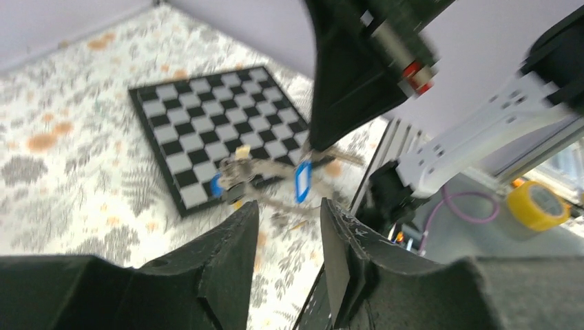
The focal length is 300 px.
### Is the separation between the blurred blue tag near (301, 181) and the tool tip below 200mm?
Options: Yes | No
Yes

